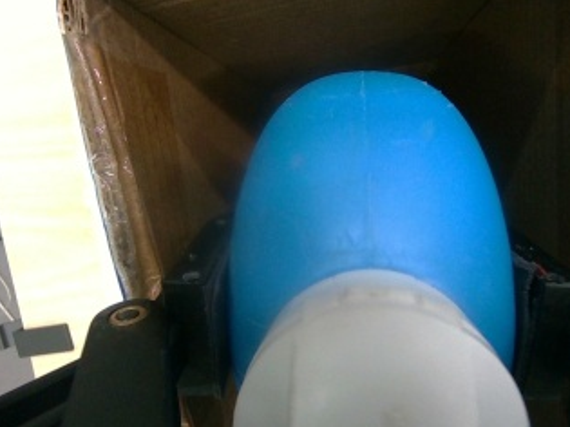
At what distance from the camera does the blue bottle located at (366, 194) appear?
6.8 cm
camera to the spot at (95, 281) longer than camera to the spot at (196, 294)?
yes
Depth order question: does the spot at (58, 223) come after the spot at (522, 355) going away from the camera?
yes
